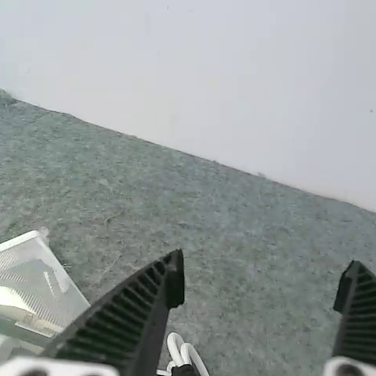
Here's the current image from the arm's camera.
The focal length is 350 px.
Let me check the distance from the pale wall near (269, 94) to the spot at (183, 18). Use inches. 5.0 in
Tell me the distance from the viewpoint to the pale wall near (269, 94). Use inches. 15.6 in
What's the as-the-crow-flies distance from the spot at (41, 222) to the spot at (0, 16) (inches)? 12.2 in
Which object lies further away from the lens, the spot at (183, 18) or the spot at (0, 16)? The spot at (0, 16)
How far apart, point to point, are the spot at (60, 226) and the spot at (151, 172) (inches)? 5.2 in
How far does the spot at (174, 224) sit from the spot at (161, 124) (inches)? 6.7 in
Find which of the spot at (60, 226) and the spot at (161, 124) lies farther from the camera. The spot at (161, 124)
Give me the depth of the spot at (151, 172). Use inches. 17.6 in
